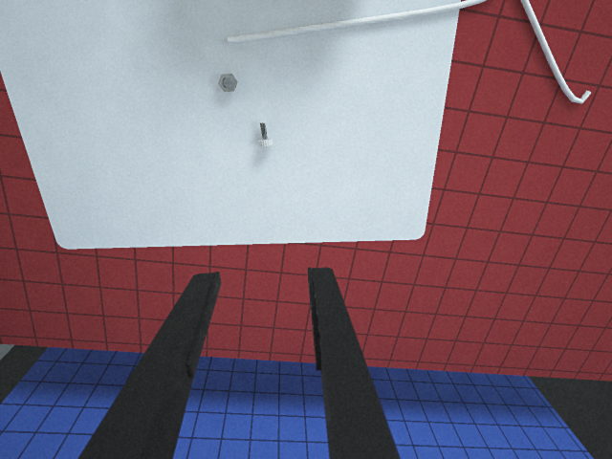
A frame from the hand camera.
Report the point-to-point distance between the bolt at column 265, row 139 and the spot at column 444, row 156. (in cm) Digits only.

20.2

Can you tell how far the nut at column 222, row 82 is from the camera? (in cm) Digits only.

34.5

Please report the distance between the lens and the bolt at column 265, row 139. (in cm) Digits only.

36.9

